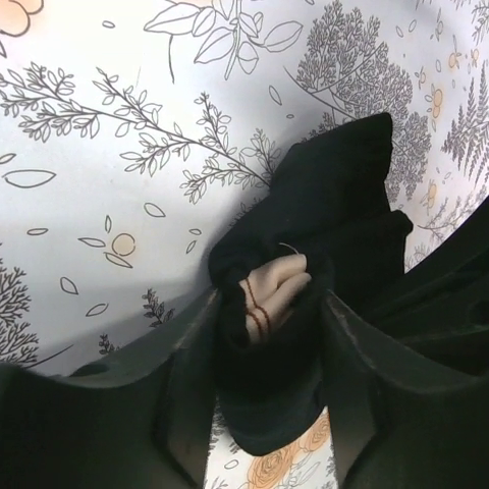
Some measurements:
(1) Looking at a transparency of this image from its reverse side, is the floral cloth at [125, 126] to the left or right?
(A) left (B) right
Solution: B
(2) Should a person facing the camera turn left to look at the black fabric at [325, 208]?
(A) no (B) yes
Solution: B
